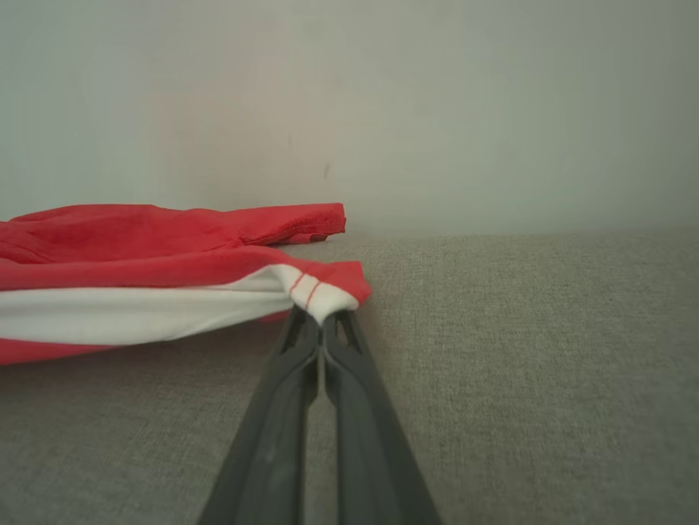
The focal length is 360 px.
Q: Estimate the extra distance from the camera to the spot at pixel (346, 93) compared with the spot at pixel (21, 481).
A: 20.7 cm.
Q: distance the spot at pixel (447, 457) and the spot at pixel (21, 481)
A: They're about 14.9 cm apart.
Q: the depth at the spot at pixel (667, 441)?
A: Roughly 11.1 cm from the viewpoint.
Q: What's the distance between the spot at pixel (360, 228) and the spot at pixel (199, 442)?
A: 31.0 cm or so.
